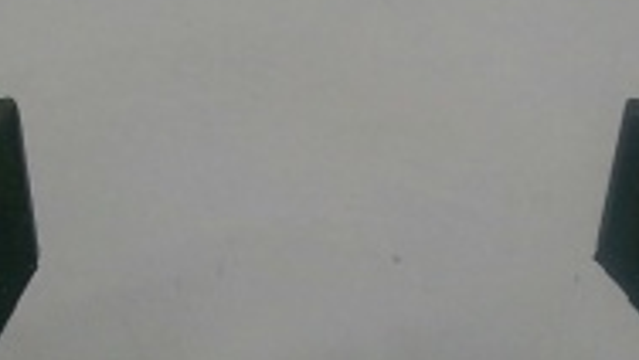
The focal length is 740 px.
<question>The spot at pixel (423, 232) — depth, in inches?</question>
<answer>7.2 in.</answer>
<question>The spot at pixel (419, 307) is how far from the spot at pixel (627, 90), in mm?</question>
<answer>120 mm.</answer>
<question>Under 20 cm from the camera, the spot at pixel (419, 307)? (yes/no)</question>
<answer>Yes.</answer>
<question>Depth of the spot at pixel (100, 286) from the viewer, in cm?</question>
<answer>16.0 cm.</answer>
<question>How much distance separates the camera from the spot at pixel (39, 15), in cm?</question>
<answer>23.7 cm.</answer>
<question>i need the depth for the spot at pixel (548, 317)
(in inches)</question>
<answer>6.6 in.</answer>
